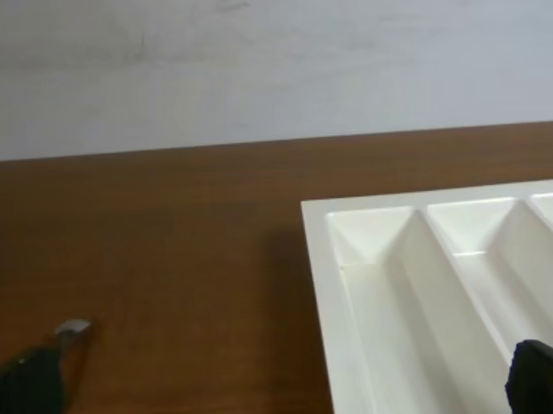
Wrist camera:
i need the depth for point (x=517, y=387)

Approximately 0.092 m.

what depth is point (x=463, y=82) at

Around 0.580 m.

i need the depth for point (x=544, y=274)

It's about 0.334 m away.

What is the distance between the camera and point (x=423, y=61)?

The camera is 0.567 m from point (x=423, y=61).

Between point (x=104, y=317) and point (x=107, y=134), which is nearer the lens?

Should be point (x=104, y=317).

